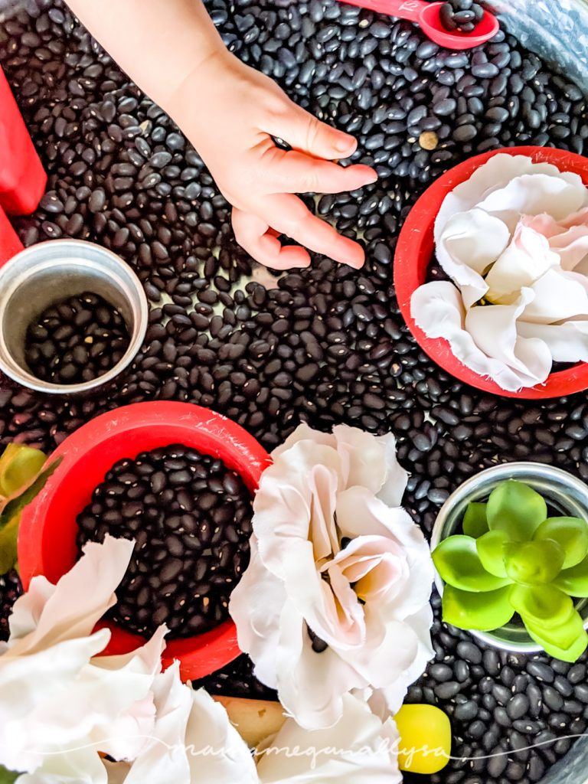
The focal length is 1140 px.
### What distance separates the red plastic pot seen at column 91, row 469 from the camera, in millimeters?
501 mm

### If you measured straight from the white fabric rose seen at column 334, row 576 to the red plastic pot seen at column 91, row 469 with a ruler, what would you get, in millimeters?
125 mm

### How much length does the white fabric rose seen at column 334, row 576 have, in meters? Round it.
0.12 m

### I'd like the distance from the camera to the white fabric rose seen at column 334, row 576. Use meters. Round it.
0.45 m

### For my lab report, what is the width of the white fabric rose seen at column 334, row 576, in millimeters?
74 mm

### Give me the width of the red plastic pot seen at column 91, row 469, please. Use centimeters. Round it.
11 cm

